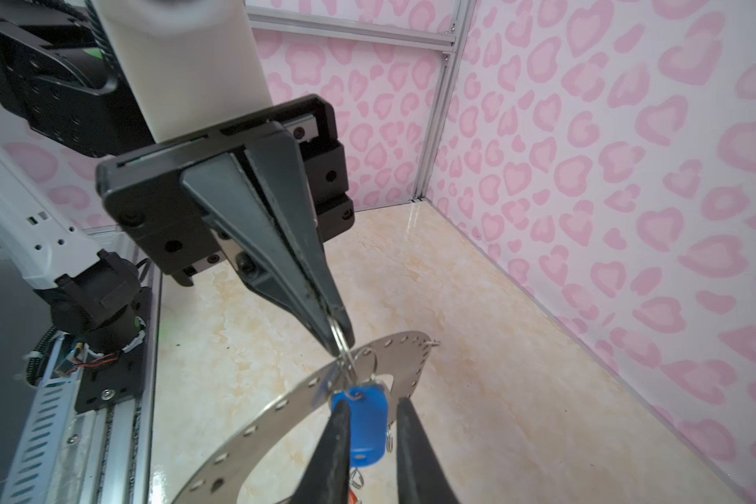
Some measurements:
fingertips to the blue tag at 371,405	0.010 m
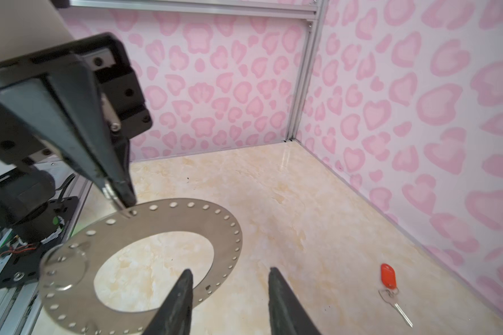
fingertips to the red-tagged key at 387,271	0.418 m
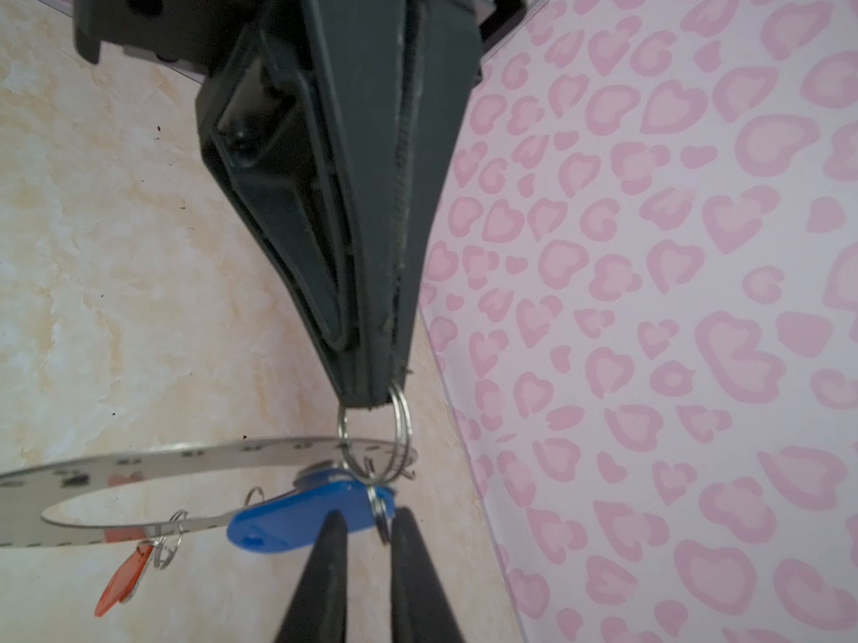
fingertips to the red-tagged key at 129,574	0.310 m
